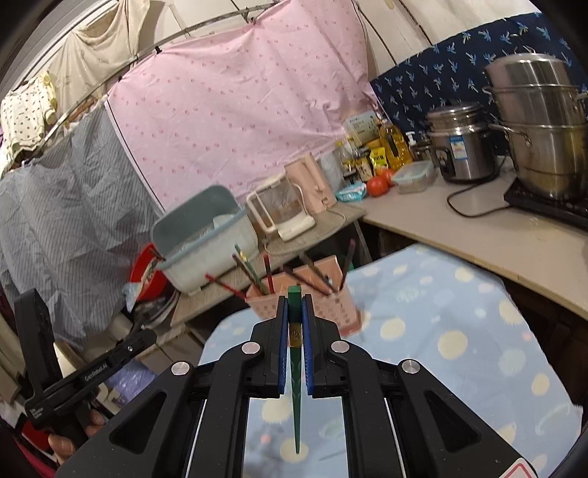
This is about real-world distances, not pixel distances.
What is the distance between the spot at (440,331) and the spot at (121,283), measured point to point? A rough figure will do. 1230 millimeters
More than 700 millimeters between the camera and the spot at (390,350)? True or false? false
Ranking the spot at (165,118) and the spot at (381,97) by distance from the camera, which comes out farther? the spot at (381,97)
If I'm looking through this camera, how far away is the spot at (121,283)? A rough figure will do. 865 millimeters
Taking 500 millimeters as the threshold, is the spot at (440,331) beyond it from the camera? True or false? false
